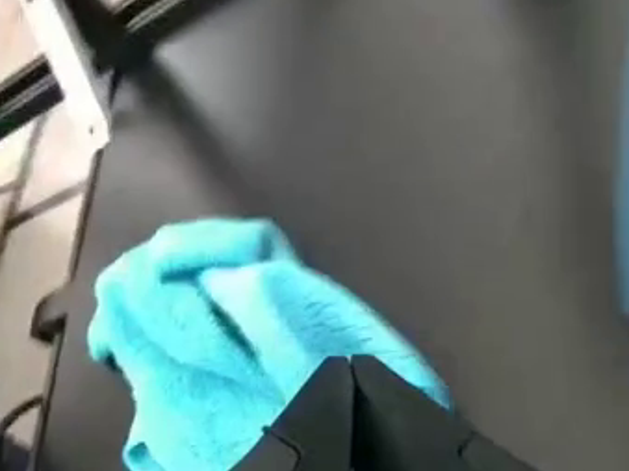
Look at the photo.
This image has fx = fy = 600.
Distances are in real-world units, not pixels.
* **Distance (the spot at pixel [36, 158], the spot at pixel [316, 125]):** 2.538 meters
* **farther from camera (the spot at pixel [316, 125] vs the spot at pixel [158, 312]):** the spot at pixel [316, 125]
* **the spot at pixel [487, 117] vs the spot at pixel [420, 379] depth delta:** 0.085 meters
